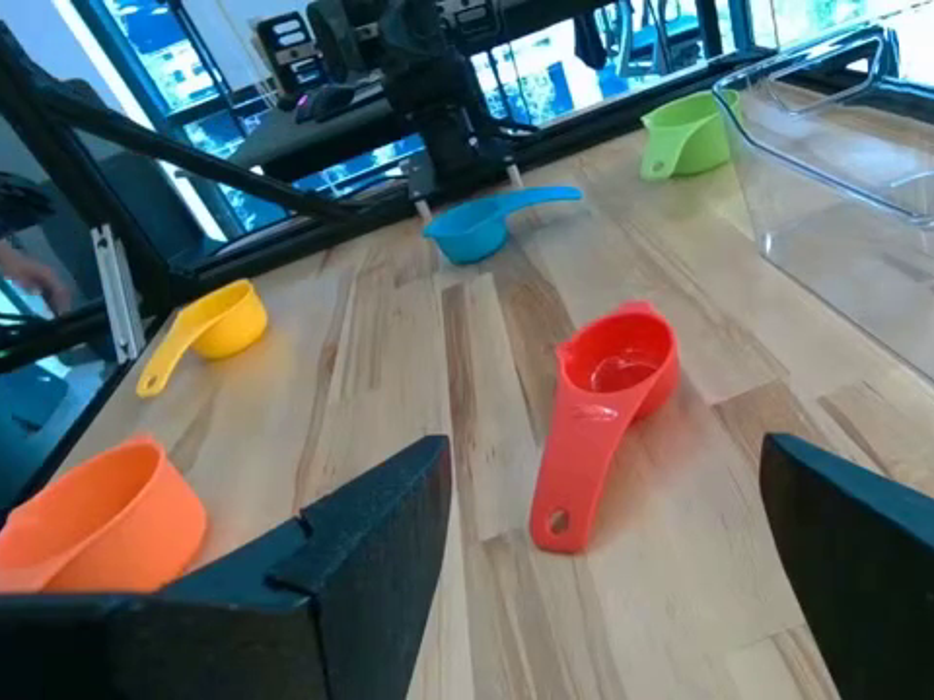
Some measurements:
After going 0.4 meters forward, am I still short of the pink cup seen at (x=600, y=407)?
no
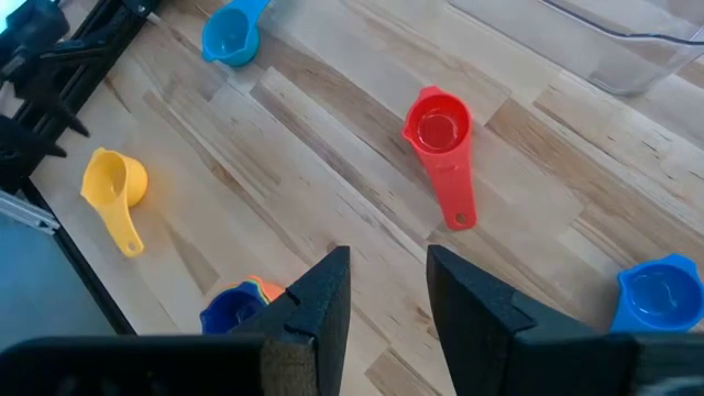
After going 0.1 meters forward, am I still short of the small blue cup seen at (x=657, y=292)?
yes
